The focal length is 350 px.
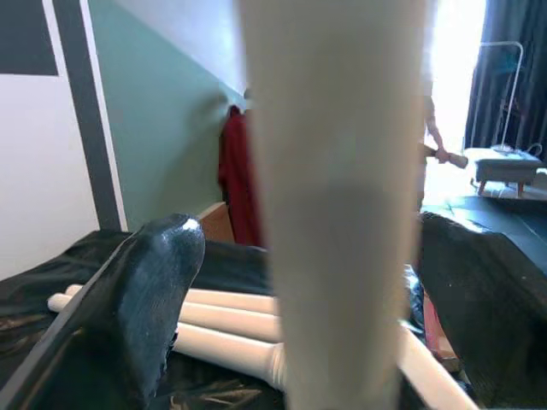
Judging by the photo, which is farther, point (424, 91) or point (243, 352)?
point (243, 352)

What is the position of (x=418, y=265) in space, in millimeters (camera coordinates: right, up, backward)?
(38, -17, -96)

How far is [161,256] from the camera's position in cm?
7.6

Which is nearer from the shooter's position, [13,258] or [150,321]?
[150,321]

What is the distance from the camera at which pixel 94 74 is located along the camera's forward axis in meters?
0.813

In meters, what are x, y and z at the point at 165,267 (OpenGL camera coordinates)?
(-0.026, -0.015, -0.078)

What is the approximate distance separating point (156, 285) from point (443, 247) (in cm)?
6.7

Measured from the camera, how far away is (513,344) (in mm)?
62

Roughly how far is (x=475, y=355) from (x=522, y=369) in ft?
0.045

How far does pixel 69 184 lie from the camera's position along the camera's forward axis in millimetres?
797

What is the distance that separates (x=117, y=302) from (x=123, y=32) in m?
1.004

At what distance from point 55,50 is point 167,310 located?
0.862 m

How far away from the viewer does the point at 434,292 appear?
88 millimetres

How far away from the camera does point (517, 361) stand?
0.198 feet

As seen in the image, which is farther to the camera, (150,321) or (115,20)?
(115,20)

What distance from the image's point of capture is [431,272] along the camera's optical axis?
3.52 inches

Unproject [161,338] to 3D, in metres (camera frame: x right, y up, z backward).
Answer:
(-0.026, -0.030, -0.075)

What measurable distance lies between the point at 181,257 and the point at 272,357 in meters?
0.315

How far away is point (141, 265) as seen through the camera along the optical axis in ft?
0.228

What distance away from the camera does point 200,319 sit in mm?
431

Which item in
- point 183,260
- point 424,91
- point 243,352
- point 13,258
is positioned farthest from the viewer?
point 13,258

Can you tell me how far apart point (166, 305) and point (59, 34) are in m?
0.875

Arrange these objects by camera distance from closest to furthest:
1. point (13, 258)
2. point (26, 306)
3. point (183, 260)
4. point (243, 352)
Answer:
point (183, 260) < point (243, 352) < point (26, 306) < point (13, 258)
